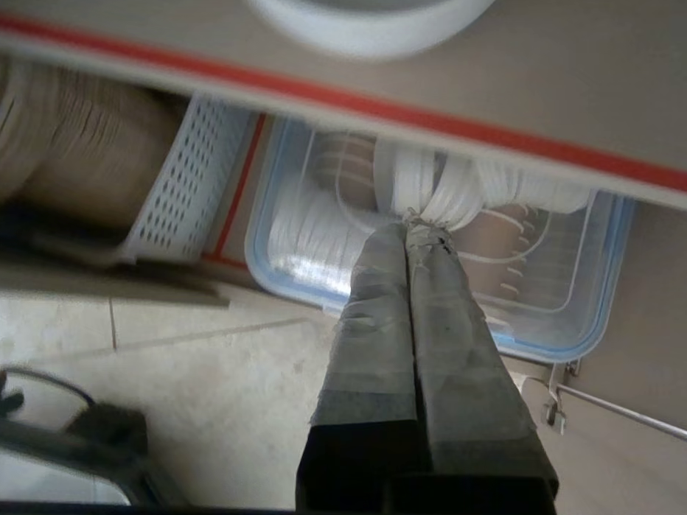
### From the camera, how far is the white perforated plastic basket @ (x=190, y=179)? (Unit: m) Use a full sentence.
The white perforated plastic basket @ (x=190, y=179) is at a depth of 0.511m.

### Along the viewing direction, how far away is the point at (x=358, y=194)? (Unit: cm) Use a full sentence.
The point at (x=358, y=194) has a depth from the camera of 42.1cm.

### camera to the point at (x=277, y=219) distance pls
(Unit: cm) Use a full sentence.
The range from the camera to the point at (x=277, y=219) is 41.0cm.

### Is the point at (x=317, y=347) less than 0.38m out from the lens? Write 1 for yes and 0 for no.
0

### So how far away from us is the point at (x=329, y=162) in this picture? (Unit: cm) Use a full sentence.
Seen from the camera, the point at (x=329, y=162) lies at a depth of 43.2cm.

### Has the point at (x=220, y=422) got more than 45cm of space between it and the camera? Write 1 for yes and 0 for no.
1

